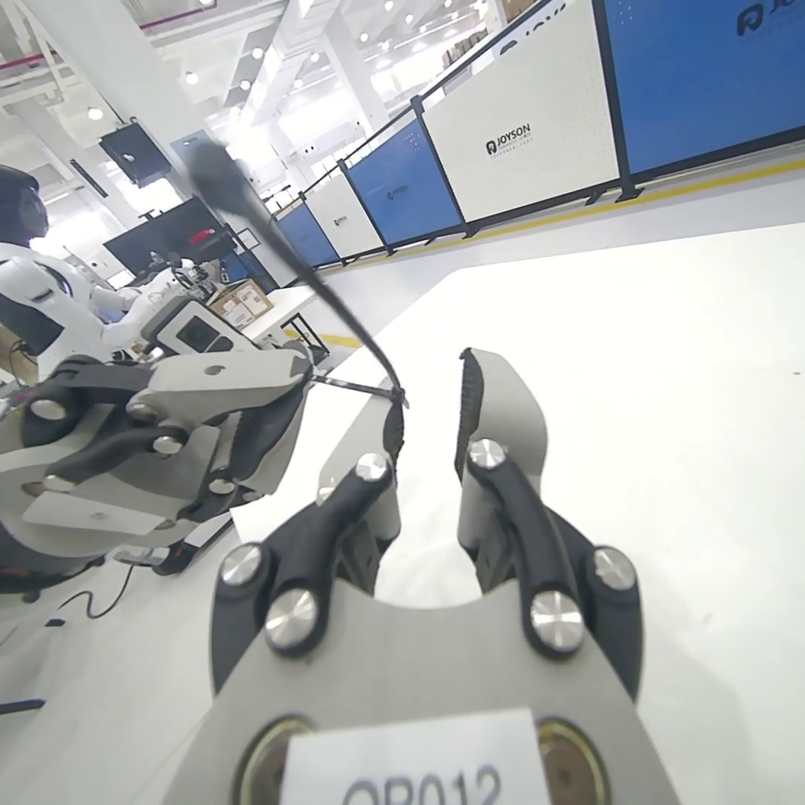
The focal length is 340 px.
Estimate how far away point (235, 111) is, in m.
4.26
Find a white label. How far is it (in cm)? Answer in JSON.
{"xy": [483, 758], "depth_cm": 4.5}
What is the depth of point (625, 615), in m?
0.06
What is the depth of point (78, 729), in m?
1.12
